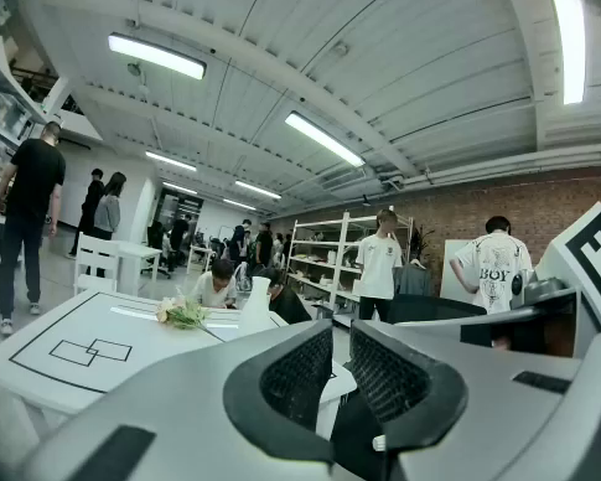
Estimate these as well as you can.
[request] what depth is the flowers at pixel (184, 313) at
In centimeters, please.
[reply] Roughly 52 centimetres.
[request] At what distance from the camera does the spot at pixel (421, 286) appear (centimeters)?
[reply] Roughly 195 centimetres.
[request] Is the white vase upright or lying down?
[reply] The white vase is standing upright.
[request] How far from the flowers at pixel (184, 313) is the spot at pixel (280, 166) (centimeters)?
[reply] Roughly 378 centimetres.
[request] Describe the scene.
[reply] This is a large indoor workspace with a white ceiling, long lights and a brick wall, where several people are standing or sitting. A white table with black square outlines holds a bunch of flowers and a white vase. The gripper is in the foreground, with shelves and more people behind.
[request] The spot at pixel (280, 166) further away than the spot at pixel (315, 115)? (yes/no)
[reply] Yes.
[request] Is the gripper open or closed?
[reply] Partly open
